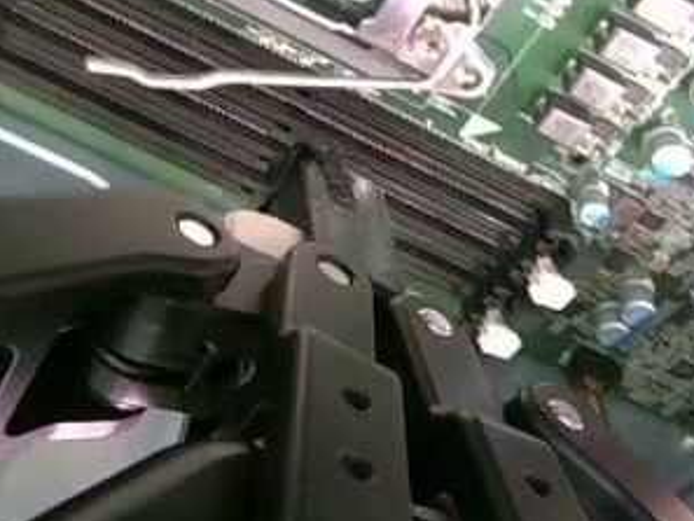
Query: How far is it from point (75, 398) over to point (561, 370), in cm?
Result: Going straight from point (75, 398) to point (561, 370) covers 17.6 cm.
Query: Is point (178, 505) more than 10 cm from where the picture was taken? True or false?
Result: False
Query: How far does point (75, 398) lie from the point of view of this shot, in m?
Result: The z-distance from the camera to point (75, 398) is 0.110 m.
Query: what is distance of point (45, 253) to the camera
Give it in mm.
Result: Point (45, 253) appears at a camera distance of 95 mm.
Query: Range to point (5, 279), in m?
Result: Point (5, 279) is at a depth of 0.088 m.
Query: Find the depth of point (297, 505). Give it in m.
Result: Point (297, 505) sits 0.076 m from the camera.
